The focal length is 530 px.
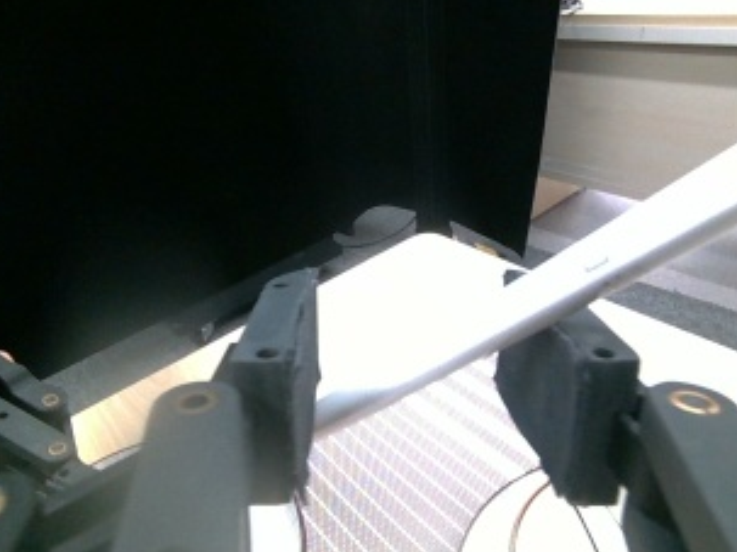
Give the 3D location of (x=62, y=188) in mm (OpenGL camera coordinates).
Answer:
(-656, 188, -1120)

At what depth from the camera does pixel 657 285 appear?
159.1 cm

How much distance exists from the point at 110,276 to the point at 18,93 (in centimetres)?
44.5

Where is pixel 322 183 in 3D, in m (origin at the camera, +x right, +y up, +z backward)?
(-0.142, 0.284, -1.627)

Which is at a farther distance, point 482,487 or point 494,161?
point 494,161

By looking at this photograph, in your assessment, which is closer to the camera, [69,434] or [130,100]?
[69,434]

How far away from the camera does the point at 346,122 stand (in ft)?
5.223

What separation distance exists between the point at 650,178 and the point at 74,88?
146.9cm

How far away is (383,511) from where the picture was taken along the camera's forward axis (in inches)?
13.31

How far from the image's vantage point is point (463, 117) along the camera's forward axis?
1.494m

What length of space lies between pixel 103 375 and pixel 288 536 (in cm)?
131.0

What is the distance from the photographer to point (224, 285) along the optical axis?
1.522 metres

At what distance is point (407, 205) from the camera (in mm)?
1869

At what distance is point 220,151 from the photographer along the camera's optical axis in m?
1.350

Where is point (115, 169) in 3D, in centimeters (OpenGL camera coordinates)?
(-57.0, 24.2, -118.3)

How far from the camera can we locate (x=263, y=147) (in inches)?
56.55

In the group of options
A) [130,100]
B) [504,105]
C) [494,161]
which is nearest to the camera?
[130,100]

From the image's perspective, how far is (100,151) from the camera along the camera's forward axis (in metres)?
1.147

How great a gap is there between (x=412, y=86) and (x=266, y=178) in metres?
0.511

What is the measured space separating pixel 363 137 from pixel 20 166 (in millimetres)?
943

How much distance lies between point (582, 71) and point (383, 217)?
76.9 centimetres

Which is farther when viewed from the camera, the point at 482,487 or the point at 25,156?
the point at 25,156

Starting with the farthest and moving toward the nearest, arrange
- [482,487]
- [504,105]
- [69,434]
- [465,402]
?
1. [504,105]
2. [465,402]
3. [482,487]
4. [69,434]
